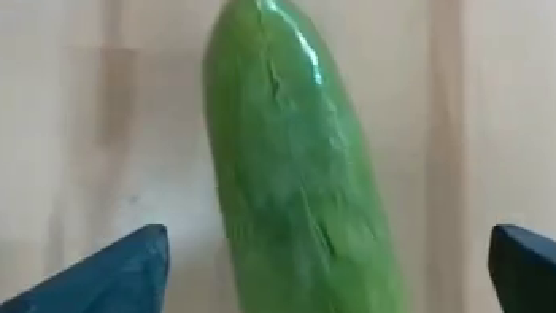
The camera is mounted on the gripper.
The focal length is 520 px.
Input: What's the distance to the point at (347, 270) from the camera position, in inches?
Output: About 5.2 inches
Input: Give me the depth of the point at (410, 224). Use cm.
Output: About 17.5 centimeters
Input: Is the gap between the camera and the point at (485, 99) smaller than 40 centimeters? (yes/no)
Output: Yes
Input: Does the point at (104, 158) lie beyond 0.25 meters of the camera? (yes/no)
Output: No
